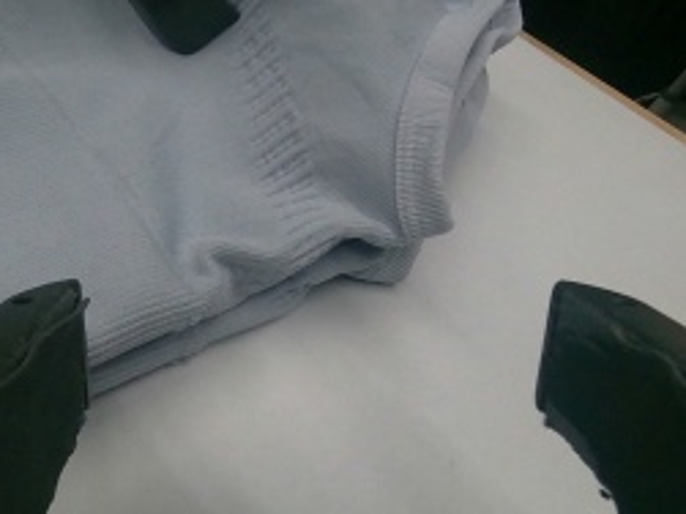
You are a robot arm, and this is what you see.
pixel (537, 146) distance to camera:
12.8in
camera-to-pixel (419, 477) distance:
5.9in
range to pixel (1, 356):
2.6in
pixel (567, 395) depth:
3.6in
